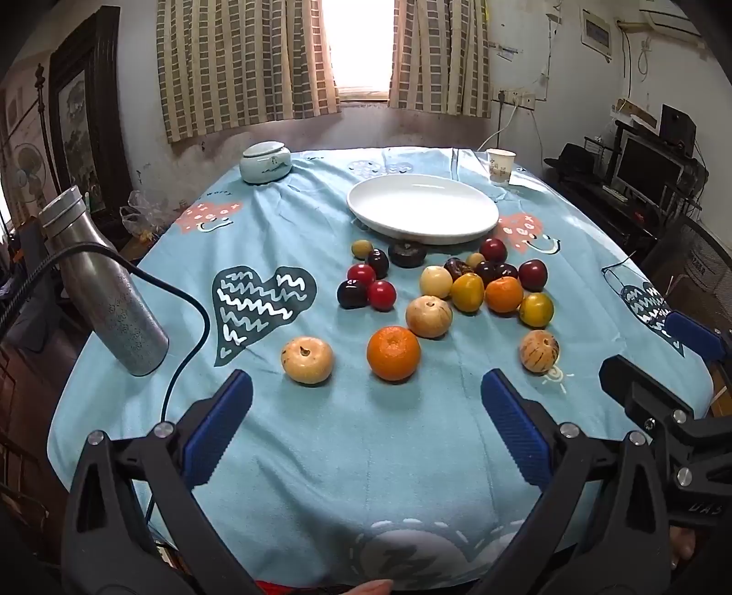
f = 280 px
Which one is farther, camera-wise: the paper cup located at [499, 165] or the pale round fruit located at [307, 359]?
The paper cup
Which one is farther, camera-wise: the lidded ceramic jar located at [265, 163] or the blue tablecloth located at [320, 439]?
The lidded ceramic jar
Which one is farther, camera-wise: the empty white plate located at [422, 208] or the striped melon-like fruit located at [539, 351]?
The empty white plate
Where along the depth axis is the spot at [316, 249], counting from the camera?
Approx. 39.7 cm
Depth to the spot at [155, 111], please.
Approx. 93.0 cm
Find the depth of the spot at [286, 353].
Approx. 23.1 cm
